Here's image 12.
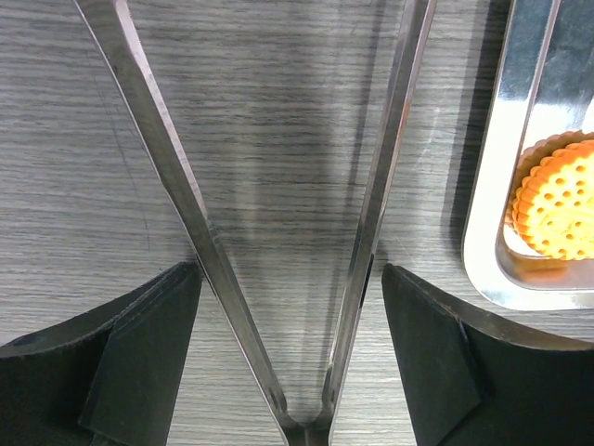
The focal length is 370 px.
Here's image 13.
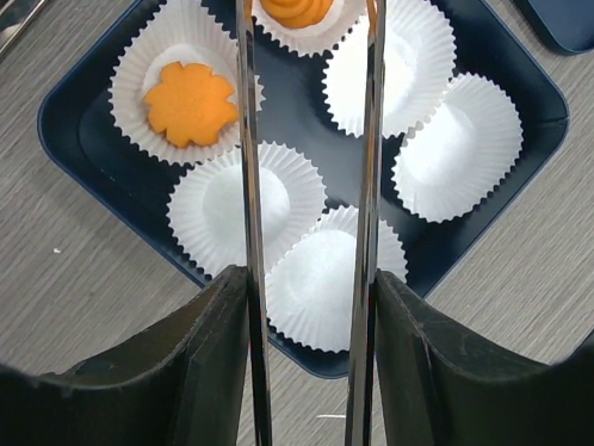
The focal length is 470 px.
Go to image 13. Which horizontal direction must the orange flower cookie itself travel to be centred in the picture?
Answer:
Right
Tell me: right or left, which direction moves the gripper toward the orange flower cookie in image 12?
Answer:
Right
